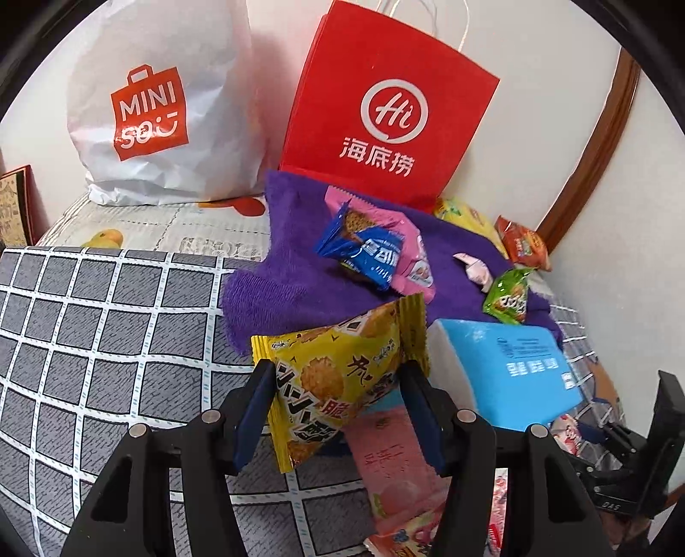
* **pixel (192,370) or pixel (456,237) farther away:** pixel (456,237)
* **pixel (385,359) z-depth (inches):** 4
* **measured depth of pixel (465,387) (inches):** 5
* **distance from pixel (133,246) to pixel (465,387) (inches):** 11
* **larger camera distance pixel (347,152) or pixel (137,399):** pixel (347,152)
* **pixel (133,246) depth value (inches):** 7
